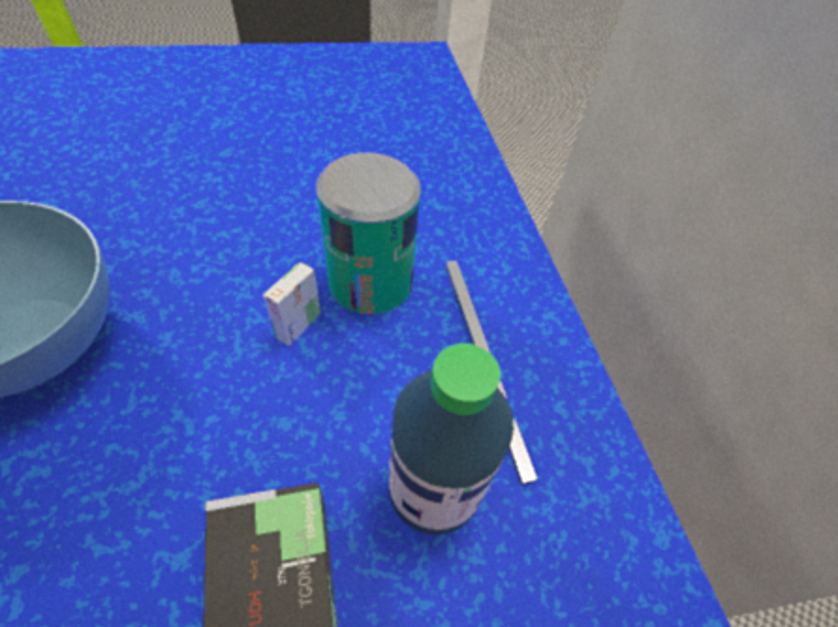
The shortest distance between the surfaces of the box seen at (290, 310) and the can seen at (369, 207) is 1.7 cm.
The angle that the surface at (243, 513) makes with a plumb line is 90 deg.
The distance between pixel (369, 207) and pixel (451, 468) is 19.2 cm.
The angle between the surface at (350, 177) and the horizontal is 0 deg.
